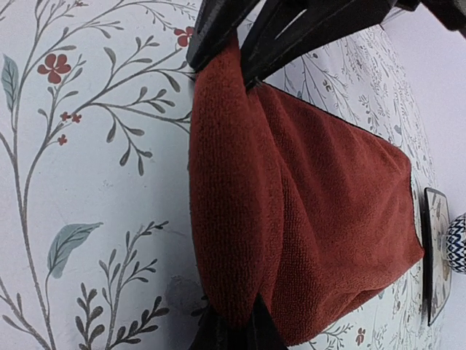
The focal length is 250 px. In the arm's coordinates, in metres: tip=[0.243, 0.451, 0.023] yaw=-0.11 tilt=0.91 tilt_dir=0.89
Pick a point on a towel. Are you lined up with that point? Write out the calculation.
Towel: at (303, 211)
Where the gripper would land if it went straight down: (219, 295)
Gap right in the image ≈ 0.040 m
Gap up in the image ≈ 0.039 m
Image right, in the arm's axes = (cos(yaw), sin(yaw)) = (cos(-0.11), sin(-0.11)) = (0.994, -0.110)
Image up, in the arm's axes = (-sin(yaw), cos(yaw)) = (0.110, 0.994)
Move = gap right · image right + gap up · image up = 0.040 · (0.994, -0.110) + 0.039 · (0.110, 0.994) = (0.044, 0.034) m
Goal = tip + move = (0.243, 0.451) + (0.044, 0.034) = (0.287, 0.485) m
Length of the move = √(0.044² + 0.034²) = 0.056 m
Lined up (within 0.02 m)? 0.056 ≥ 0.02, so no
